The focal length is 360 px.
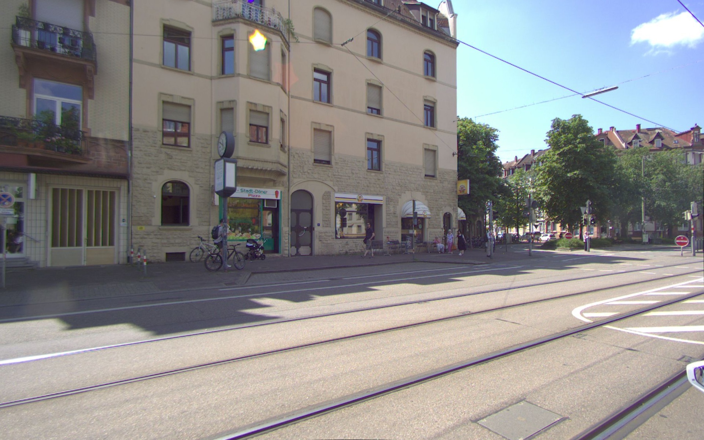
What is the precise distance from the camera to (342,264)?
16447 mm

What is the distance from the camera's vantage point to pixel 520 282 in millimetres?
9951

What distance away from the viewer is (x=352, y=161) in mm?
22175

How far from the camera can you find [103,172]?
1426cm

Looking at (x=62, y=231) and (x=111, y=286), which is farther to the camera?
(x=62, y=231)

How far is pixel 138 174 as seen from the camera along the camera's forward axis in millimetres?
15727

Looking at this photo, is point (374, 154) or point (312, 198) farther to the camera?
point (374, 154)

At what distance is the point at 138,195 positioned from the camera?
51.5 ft

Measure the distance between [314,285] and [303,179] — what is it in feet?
34.7

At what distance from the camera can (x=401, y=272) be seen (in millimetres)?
14134

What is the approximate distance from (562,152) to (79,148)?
129ft

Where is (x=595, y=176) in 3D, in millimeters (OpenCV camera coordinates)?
(25631, -4685, 38435)

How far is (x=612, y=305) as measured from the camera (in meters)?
6.79

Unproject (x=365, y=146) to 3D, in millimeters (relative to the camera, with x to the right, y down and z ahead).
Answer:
(715, -4697, 23227)

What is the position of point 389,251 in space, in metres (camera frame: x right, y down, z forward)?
(2.22, 1.73, 22.70)

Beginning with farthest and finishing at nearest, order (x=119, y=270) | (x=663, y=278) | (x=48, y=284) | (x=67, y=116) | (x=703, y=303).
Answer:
(x=67, y=116) → (x=119, y=270) → (x=663, y=278) → (x=48, y=284) → (x=703, y=303)

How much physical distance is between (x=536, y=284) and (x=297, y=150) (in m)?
14.2

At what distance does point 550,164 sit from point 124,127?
36006mm

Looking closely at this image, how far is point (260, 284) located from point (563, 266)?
1223 cm

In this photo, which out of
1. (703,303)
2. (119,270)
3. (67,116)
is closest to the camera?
(703,303)

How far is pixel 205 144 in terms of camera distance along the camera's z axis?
56.7ft

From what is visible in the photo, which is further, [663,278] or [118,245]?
[118,245]

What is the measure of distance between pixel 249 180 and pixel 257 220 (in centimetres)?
212
